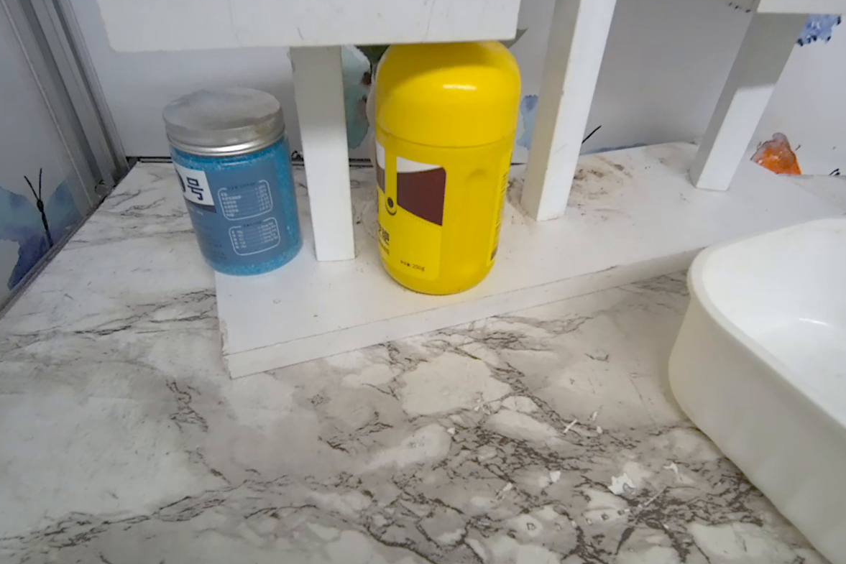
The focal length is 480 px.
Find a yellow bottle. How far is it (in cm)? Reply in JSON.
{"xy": [443, 88], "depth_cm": 21.1}
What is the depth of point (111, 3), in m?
0.155
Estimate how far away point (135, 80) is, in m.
0.420
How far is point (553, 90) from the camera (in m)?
0.297
